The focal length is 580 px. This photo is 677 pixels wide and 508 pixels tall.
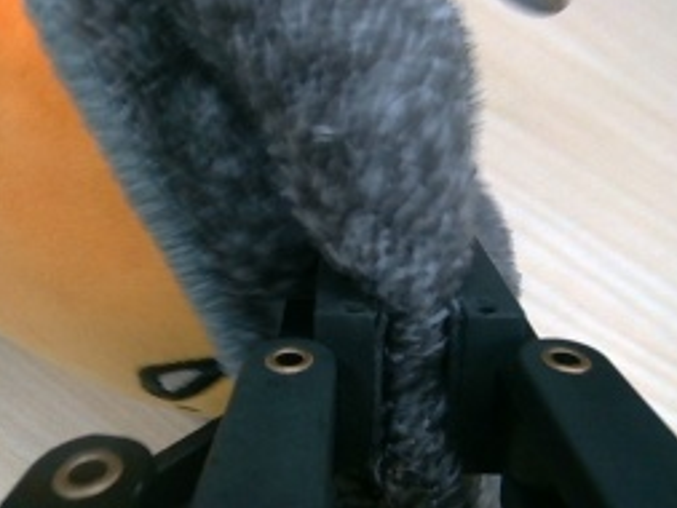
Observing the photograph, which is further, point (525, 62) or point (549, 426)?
point (525, 62)

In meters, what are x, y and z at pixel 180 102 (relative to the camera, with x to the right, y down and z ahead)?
(-0.022, -0.022, 0.082)

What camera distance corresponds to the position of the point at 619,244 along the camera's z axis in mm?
253

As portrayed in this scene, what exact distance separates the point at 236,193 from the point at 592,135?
0.24 metres

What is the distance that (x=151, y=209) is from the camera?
8.7 cm

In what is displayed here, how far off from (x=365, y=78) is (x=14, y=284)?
3.87 inches

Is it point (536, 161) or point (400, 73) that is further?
point (536, 161)

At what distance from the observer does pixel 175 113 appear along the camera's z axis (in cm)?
8.2

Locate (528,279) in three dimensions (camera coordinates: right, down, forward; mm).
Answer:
(77, 10, 234)

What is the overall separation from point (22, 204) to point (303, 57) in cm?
7.6

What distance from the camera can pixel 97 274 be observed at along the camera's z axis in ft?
0.41

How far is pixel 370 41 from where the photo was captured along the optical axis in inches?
2.79

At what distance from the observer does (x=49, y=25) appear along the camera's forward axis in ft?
0.26

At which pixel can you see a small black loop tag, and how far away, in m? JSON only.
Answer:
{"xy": [177, 378], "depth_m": 0.128}

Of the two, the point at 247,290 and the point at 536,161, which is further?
the point at 536,161

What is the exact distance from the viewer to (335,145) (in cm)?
7.3

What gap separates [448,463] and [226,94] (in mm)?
61

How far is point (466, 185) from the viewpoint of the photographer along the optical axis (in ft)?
0.26
